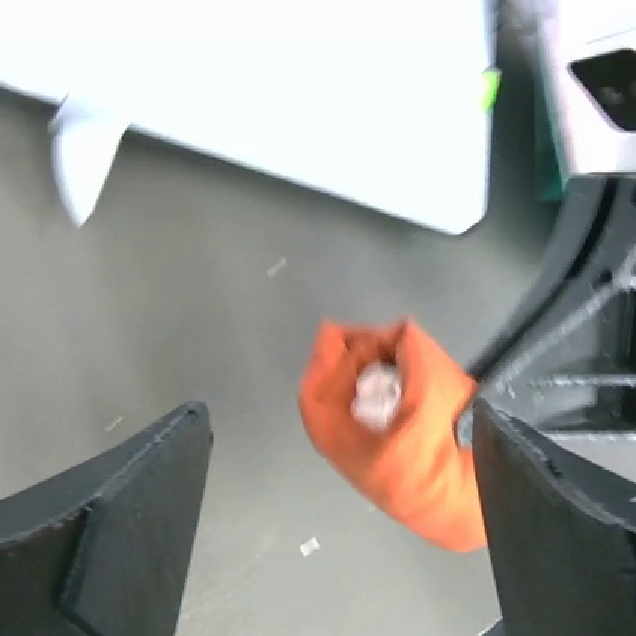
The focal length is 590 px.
The orange cloth has a width of 2.0 inches.
